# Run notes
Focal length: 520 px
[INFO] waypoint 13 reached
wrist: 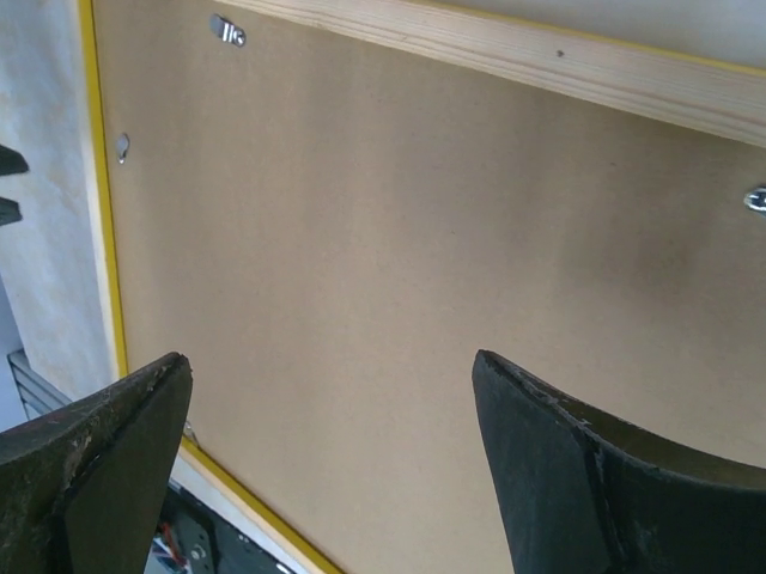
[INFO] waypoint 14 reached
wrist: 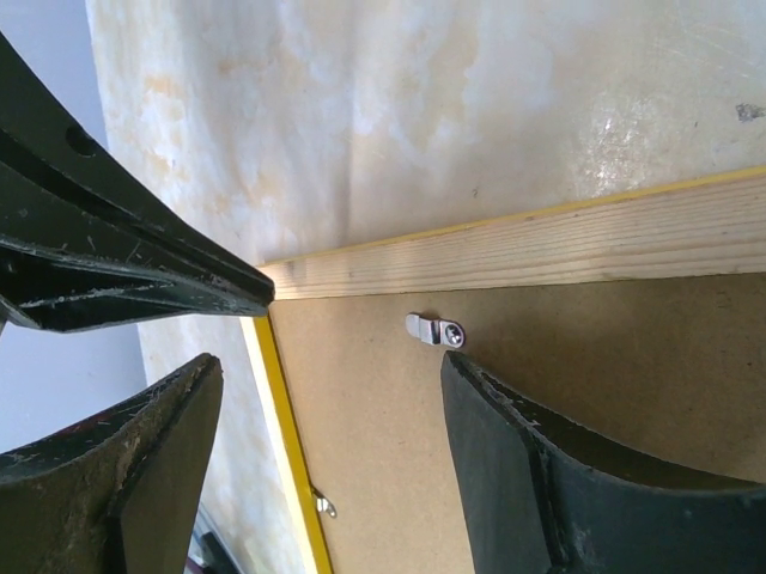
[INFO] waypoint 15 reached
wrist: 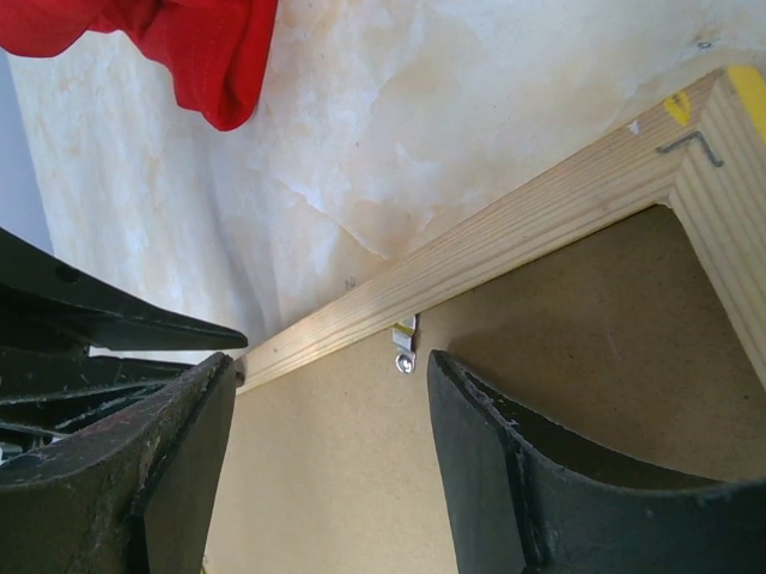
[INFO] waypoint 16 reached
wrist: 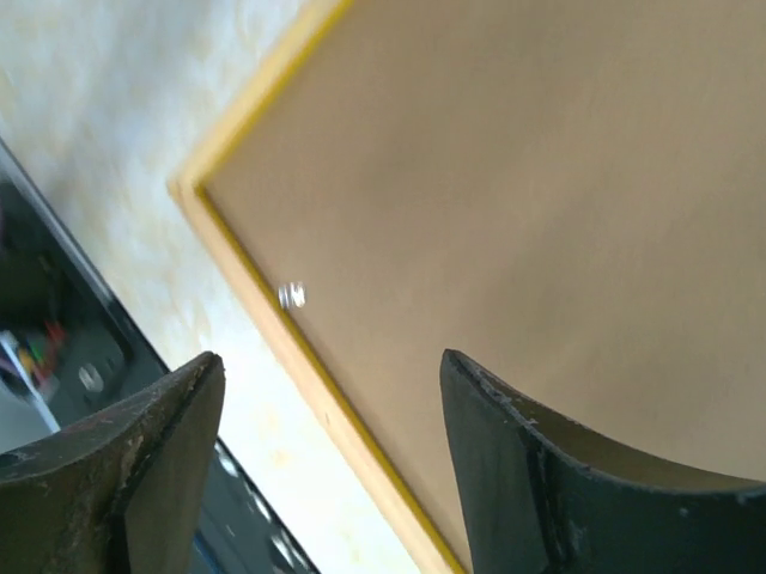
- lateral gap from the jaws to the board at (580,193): right 102 millimeters
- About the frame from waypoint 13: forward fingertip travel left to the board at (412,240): 72 millimeters
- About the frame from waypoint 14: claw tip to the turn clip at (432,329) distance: 32 millimeters
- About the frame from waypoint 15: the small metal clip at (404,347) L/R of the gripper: right
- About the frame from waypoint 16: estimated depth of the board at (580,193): 215 millimeters
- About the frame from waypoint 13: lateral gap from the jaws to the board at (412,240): right 32 millimeters
